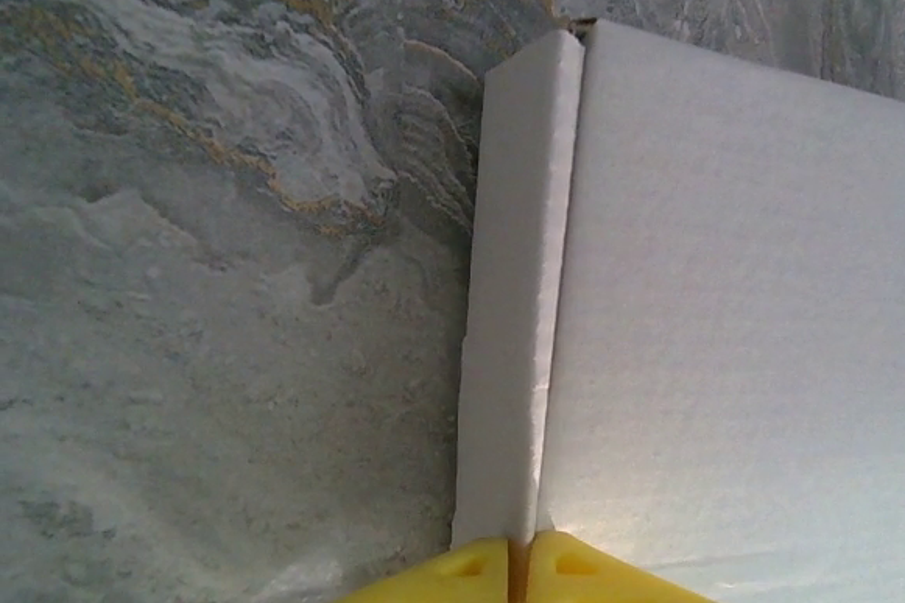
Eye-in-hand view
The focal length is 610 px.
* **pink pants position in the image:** Pink pants not found.
* **TCP approach distance the paper box at (x=745, y=310):** 0.031 m.
